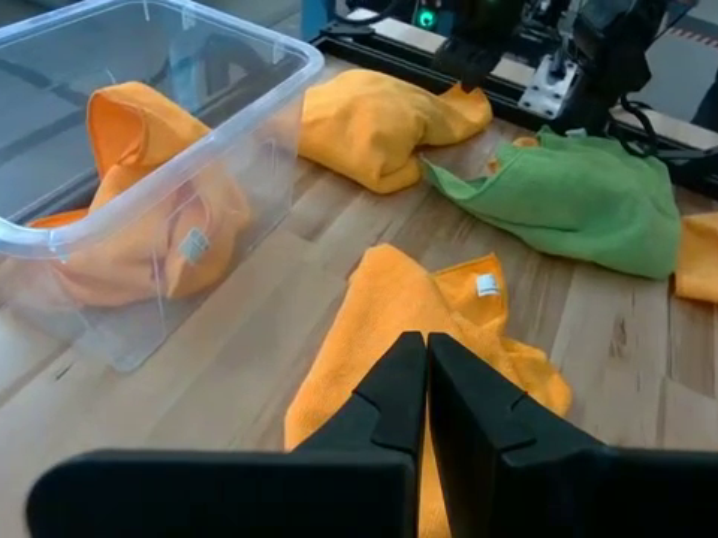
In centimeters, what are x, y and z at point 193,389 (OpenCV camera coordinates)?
(-11.2, 8.2, 33.4)

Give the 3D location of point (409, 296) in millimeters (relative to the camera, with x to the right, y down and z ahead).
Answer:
(37, 20, 354)

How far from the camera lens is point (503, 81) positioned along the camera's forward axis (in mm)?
662

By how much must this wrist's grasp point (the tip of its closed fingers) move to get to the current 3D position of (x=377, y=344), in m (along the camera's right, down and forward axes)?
(-0.003, 0.032, 0.228)

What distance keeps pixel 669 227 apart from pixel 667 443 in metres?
0.223

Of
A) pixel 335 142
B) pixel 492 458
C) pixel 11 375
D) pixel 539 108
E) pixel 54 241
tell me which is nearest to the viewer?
pixel 492 458

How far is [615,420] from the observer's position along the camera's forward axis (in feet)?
1.143

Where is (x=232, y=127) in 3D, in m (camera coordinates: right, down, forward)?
(-0.074, -0.083, 0.289)

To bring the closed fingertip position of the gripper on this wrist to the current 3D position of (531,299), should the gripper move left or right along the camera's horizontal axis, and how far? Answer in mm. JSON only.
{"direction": "right", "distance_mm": 137}

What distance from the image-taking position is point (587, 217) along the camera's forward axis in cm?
44.4

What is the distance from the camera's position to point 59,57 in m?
0.367

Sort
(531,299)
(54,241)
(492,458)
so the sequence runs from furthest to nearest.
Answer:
(531,299) → (54,241) → (492,458)

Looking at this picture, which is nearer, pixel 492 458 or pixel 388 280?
pixel 492 458

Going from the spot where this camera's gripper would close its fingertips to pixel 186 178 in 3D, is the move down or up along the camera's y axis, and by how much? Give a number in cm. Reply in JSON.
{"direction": "up", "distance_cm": 6.8}

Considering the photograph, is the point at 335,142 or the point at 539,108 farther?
the point at 539,108

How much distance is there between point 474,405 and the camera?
7.0cm

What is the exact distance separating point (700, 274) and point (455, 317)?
11.12 inches

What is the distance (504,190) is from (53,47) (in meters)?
0.372

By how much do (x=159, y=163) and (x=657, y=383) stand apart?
1.396 feet

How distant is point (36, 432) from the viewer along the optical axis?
305mm

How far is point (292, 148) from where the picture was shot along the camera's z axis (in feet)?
1.309

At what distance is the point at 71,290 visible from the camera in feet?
0.867

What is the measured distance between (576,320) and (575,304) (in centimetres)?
1.9

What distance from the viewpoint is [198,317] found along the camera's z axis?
374 millimetres

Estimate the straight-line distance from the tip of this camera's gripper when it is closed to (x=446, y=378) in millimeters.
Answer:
28

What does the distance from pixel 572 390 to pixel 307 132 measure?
343mm

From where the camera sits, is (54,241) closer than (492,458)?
No
